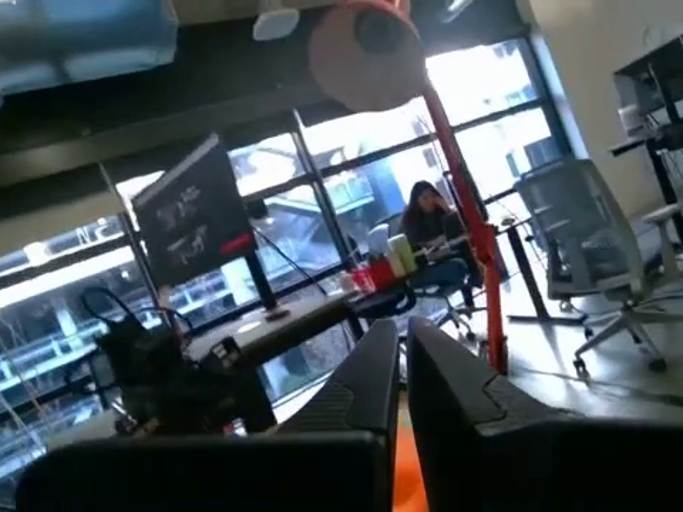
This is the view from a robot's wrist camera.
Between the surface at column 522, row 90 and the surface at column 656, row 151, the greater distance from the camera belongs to the surface at column 522, row 90.
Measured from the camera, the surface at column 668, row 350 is 2.21 metres away.
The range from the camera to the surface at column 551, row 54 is 4.34 metres.
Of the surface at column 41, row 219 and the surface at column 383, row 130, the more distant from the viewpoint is the surface at column 383, row 130.
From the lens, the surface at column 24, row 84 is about 2.63 metres away.
